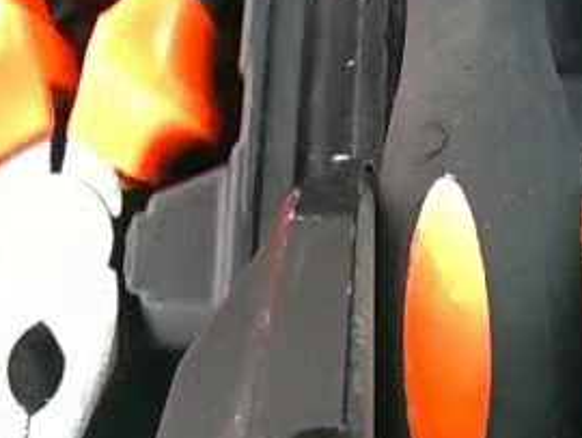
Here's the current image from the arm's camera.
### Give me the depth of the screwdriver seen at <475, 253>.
0.075 m

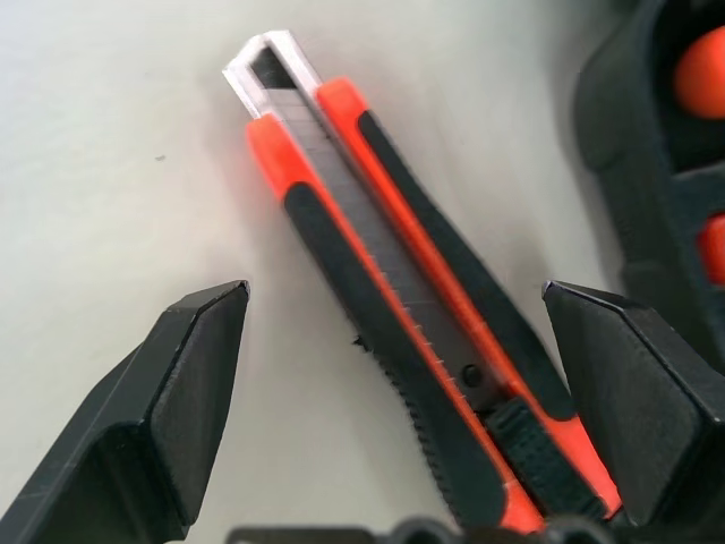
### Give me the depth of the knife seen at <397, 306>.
0.102 m

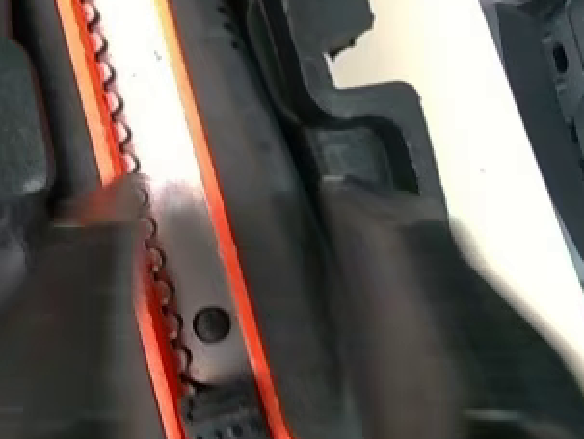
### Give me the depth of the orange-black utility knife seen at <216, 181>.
0.107 m

